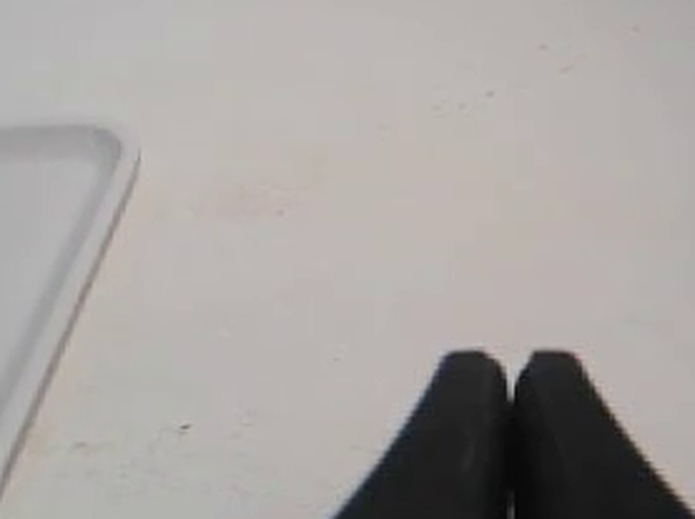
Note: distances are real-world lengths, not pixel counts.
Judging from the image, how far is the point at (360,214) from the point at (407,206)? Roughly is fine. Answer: Roughly 0.02 meters in a straight line.
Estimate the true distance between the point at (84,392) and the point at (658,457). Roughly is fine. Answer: It comes to 0.18 meters.
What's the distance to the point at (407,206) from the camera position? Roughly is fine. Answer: About 0.46 meters from the camera.
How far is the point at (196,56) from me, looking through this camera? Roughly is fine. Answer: Estimated at 0.58 meters.
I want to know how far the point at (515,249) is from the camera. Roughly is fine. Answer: I'd say 0.43 meters.
